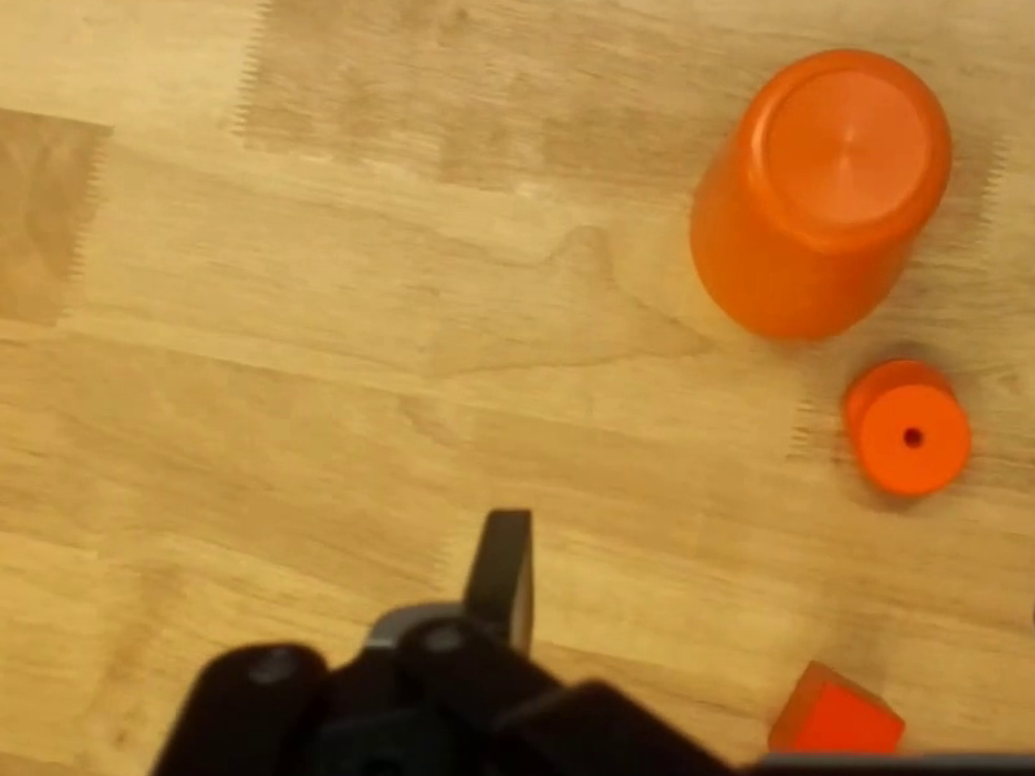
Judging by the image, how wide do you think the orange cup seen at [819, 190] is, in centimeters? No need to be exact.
approximately 6 centimeters
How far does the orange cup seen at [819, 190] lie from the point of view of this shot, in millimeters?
approximately 252 millimeters
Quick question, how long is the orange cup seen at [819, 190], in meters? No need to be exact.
approximately 0.10 meters
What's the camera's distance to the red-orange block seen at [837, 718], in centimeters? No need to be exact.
approximately 29 centimeters
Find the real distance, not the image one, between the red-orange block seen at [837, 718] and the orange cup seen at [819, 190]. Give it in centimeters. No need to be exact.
approximately 16 centimeters
